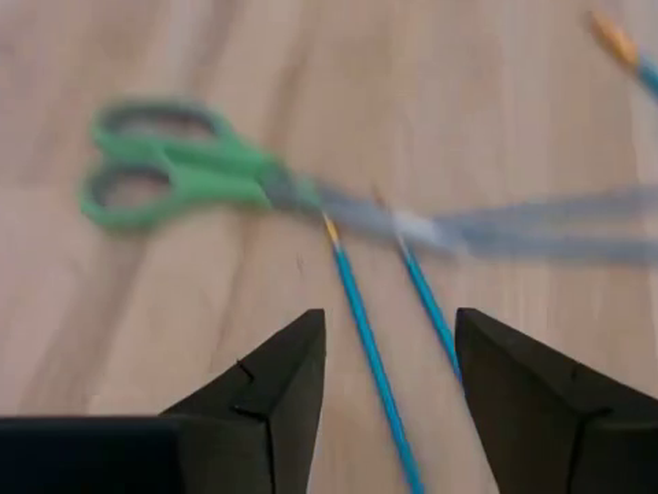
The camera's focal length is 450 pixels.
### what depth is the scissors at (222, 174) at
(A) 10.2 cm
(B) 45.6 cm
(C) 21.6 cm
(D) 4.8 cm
C

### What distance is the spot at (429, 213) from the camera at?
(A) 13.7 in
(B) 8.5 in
B

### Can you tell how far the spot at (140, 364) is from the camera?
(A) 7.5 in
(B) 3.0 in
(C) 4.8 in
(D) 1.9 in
A

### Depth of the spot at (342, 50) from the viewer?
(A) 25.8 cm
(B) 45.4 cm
A

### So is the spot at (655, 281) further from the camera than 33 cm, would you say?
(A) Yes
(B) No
B

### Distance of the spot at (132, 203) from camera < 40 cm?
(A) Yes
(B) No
A

